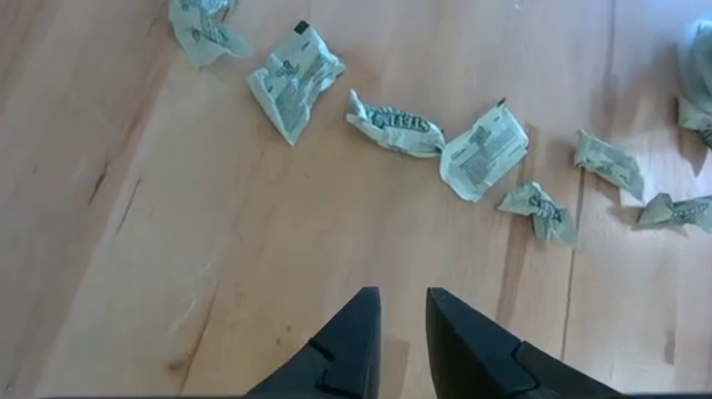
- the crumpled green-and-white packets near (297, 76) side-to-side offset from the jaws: 0.044 meters left
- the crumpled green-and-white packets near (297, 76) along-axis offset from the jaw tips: 0.111 meters
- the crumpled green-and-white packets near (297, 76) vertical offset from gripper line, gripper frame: 0.055 meters up
